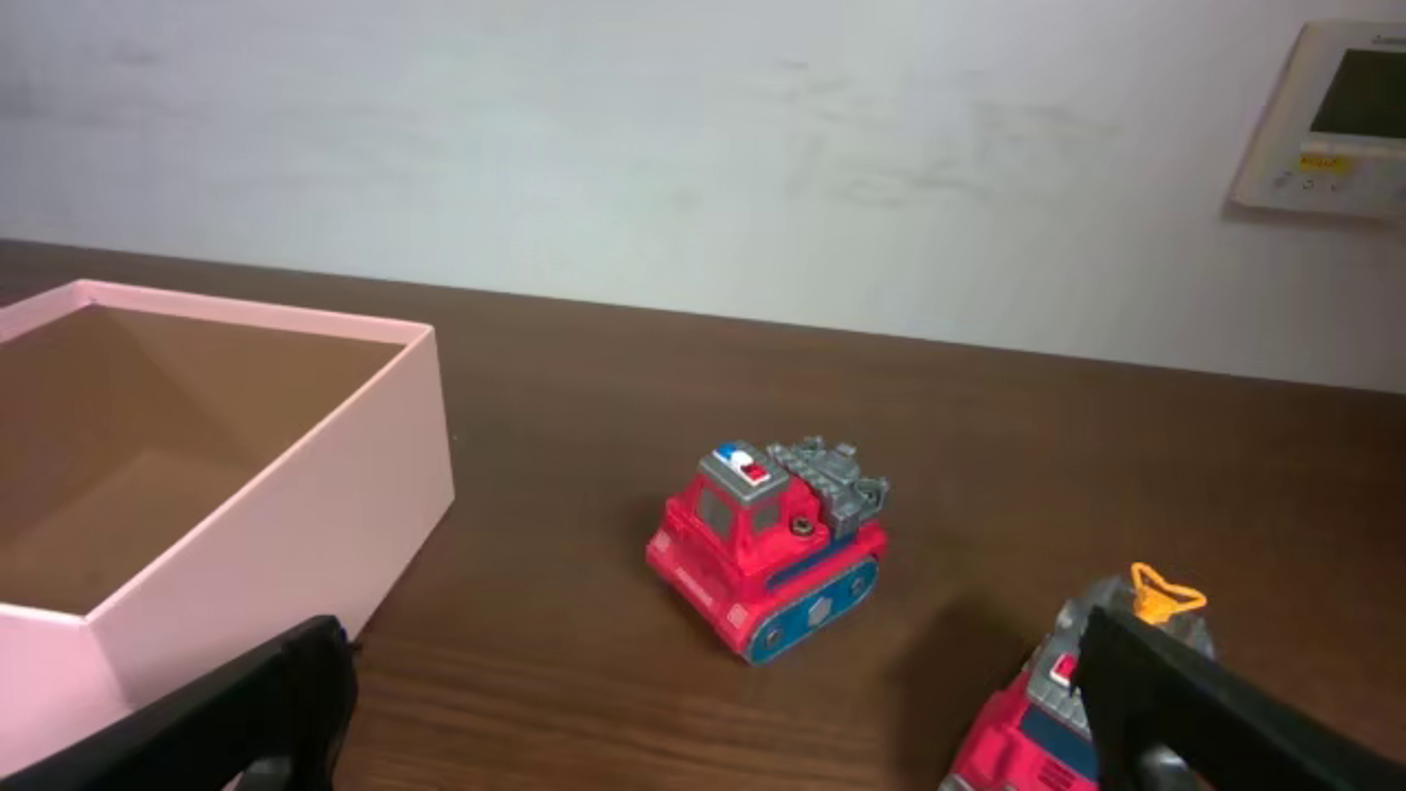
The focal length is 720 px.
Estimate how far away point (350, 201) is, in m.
0.615
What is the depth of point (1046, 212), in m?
0.547
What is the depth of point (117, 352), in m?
0.365
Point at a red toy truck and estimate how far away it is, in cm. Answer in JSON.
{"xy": [770, 541], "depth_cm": 28.9}
